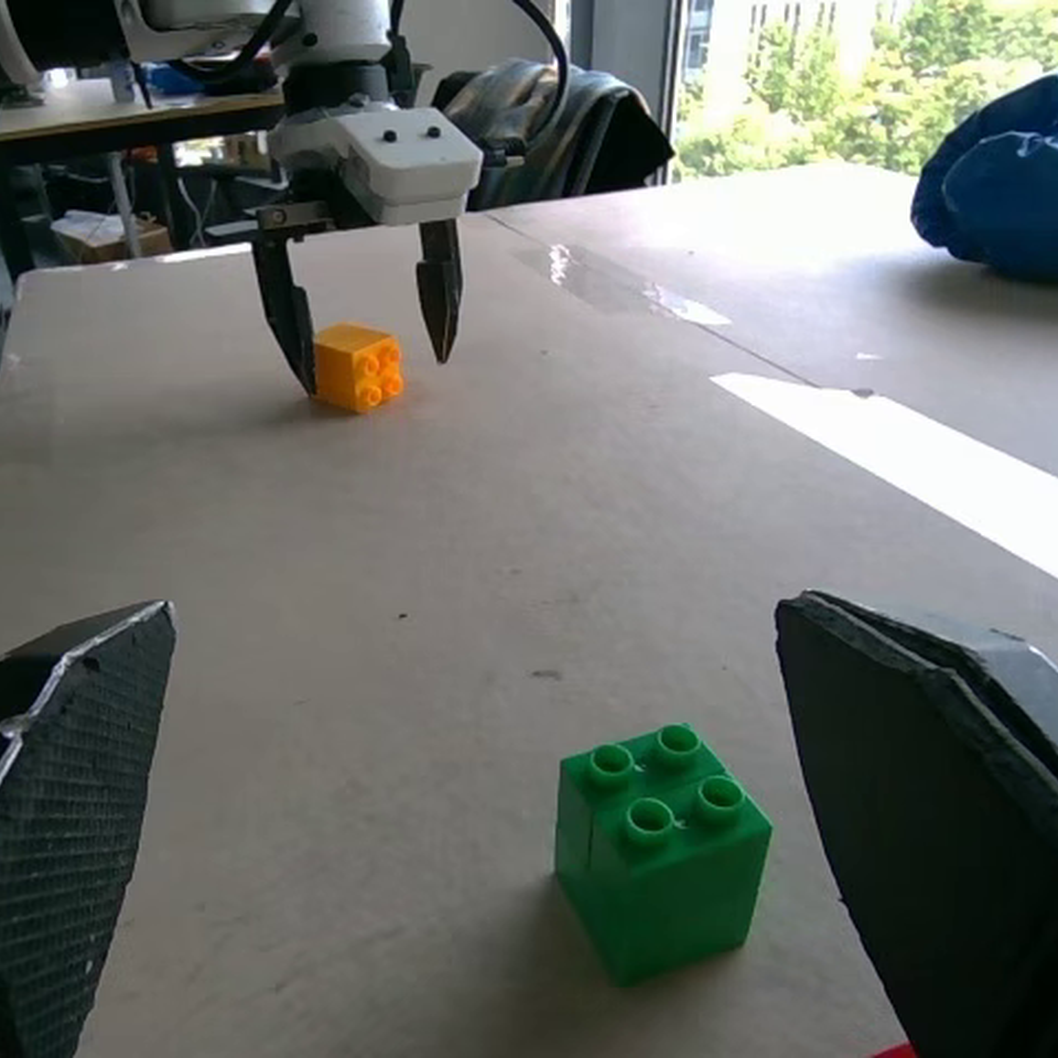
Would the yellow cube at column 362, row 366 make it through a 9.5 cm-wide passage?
yes
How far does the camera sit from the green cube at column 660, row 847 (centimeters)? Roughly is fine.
Close to 16 cm.
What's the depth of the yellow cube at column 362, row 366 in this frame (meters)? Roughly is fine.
0.41 m.
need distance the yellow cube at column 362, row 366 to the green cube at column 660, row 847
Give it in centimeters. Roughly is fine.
29 cm
